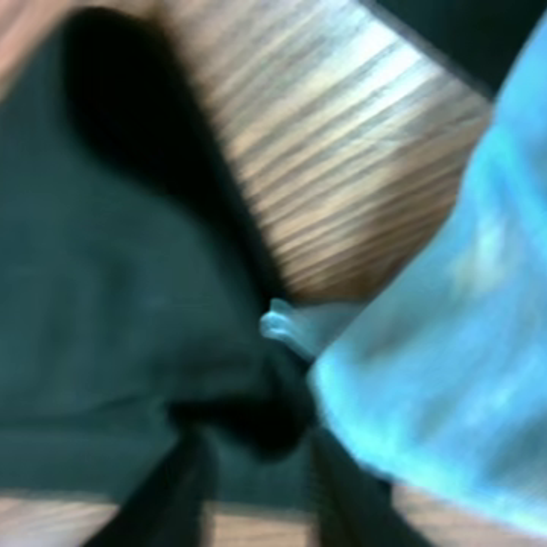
what depth is the dark fabric located at (15, 324) at
No need to be exact.
Answer: 20 centimeters
Lateral shift needed to align the end effector with the dark fabric located at (15, 324)? No need to be exact.
Answer: left 10 centimeters
